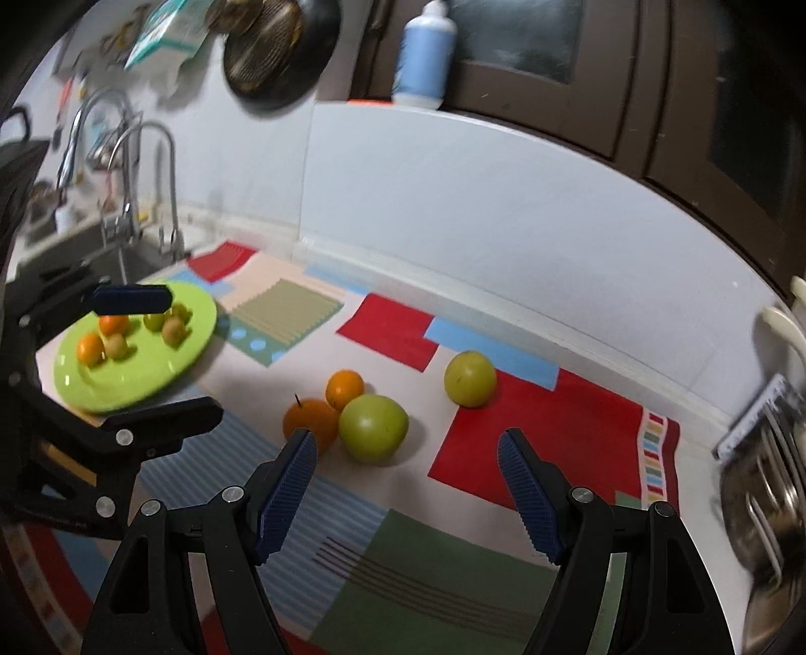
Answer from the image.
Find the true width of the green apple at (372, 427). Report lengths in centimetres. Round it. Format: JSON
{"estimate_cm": 5}
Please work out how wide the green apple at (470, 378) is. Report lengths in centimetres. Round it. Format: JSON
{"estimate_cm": 5}
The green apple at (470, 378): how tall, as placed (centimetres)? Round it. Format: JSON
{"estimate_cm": 4}
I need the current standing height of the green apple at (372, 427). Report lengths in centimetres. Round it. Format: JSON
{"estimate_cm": 5}
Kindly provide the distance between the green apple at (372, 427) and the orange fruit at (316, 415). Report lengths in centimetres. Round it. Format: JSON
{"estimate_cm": 4}
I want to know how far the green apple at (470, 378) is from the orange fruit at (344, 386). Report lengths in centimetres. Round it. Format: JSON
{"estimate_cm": 11}
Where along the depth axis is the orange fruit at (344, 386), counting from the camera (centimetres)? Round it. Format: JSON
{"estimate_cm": 24}
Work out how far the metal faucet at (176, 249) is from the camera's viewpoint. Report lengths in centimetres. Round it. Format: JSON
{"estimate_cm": 41}
